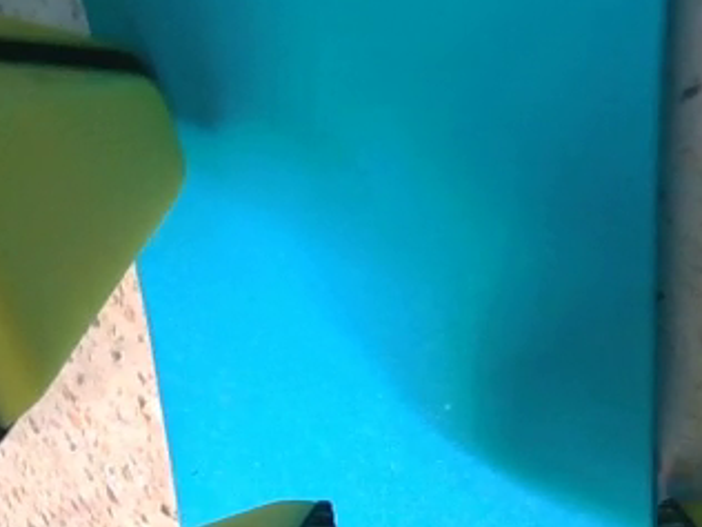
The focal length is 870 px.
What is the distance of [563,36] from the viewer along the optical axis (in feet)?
0.259

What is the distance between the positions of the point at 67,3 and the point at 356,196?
0.210 feet

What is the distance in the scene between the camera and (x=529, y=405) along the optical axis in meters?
0.099

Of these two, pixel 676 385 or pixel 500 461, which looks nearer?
pixel 676 385

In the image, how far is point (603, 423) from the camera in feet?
0.302

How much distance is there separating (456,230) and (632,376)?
2.5 centimetres

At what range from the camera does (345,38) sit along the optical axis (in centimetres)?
9.9

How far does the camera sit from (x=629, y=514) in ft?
0.308

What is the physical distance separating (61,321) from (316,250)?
3.3cm

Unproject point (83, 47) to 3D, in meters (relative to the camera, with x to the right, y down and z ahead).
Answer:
(-0.036, -0.030, 0.124)

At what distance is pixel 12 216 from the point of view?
0.299 ft

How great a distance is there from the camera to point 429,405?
4.38 inches

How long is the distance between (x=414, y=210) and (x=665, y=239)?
3.1 centimetres

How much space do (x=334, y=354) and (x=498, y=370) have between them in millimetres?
29

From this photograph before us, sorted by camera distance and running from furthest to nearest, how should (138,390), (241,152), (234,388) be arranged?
(138,390), (234,388), (241,152)

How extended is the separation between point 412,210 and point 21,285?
4.2 cm

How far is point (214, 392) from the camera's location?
0.484ft

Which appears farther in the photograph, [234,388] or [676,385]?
[234,388]

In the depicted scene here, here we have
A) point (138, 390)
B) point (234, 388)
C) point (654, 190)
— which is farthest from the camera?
point (138, 390)

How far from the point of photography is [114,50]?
0.127 metres

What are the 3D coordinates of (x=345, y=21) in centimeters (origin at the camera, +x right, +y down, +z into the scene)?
(-0.1, -2.7, 9.8)

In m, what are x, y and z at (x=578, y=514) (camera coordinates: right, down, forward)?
(0.026, 0.029, 0.099)
